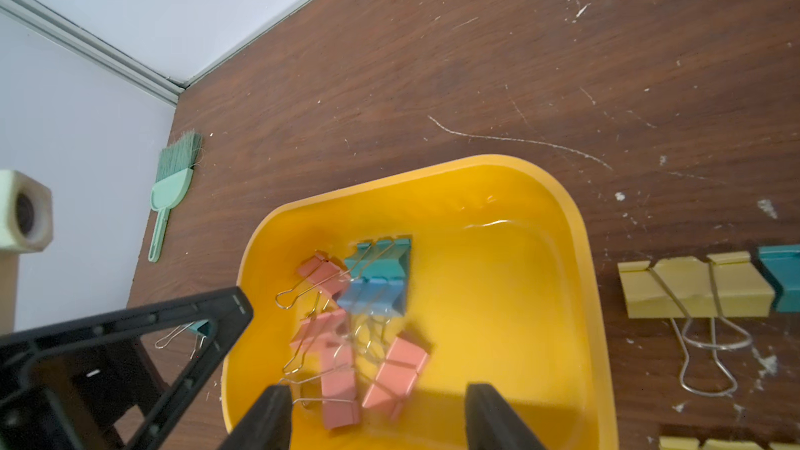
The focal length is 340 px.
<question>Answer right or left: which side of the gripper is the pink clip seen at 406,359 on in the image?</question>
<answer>Right.</answer>
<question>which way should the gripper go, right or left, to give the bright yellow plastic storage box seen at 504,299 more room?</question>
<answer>Left.</answer>
